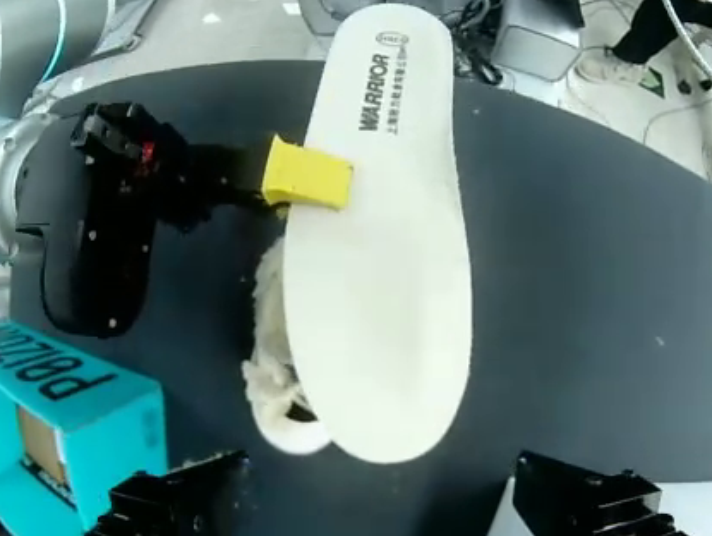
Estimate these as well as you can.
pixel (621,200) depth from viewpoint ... 29.2cm
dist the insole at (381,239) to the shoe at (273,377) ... 14.7cm
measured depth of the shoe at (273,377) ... 25.0cm
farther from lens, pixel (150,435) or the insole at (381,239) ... pixel (150,435)
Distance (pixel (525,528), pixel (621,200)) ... 32.7cm
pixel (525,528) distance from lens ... 22.3cm
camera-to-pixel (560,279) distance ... 29.9cm
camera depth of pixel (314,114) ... 16.8cm
